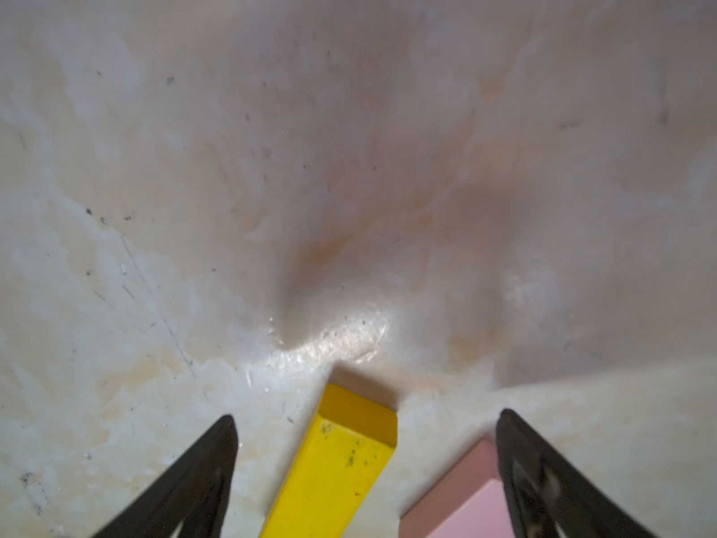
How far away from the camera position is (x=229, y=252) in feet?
0.337

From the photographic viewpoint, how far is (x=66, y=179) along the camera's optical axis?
0.100 metres

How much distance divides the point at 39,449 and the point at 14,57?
0.158 metres

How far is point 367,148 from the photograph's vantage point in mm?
88

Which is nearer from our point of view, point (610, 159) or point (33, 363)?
point (610, 159)

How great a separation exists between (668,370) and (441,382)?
0.074m

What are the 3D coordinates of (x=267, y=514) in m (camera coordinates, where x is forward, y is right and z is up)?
(0.143, -0.043, -0.107)

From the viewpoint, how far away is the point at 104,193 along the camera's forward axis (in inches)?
3.96

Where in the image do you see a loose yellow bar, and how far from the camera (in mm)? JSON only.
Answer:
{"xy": [338, 470], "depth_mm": 108}

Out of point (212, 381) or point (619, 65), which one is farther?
point (212, 381)

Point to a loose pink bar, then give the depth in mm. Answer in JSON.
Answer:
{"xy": [464, 493], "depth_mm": 107}

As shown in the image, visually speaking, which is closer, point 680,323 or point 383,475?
point 680,323

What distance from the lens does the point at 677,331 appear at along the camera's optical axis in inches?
3.76

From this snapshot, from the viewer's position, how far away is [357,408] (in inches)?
4.29

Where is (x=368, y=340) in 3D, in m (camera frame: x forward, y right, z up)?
(0.108, 0.003, -0.024)

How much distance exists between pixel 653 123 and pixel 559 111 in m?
0.024

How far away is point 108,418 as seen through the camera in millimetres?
134

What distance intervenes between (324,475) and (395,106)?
0.117m

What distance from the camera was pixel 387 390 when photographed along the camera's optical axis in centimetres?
11.3
